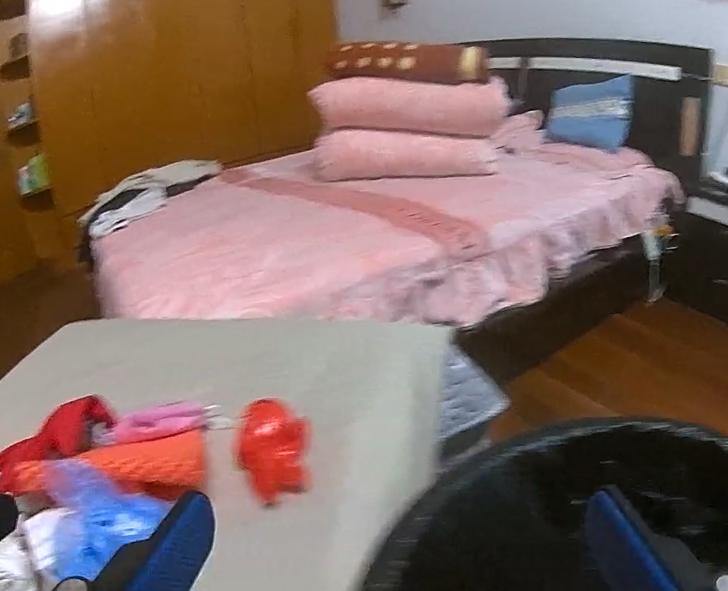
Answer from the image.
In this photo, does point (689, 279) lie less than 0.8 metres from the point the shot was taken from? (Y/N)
N
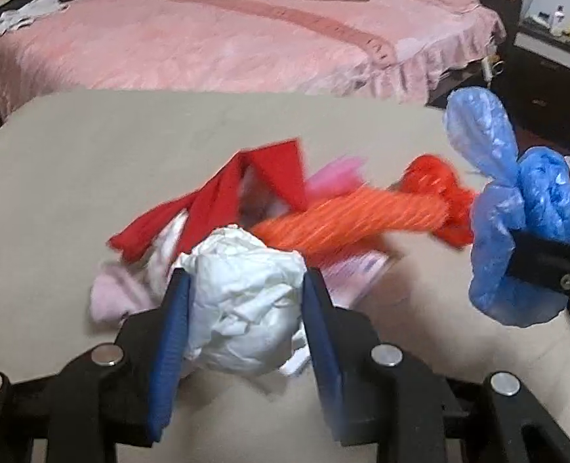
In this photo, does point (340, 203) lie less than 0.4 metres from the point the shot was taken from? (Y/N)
Y
